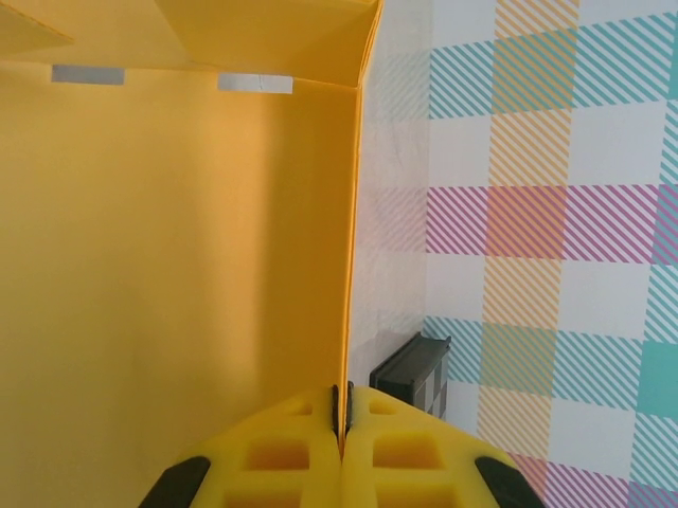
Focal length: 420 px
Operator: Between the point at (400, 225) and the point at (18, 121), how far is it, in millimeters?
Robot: 379
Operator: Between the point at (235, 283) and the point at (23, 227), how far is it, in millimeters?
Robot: 60
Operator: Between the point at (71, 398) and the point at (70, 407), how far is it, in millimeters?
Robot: 3
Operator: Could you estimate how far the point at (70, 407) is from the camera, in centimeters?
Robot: 12.3
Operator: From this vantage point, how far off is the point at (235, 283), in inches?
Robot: 5.0
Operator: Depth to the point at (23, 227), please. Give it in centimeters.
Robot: 11.4
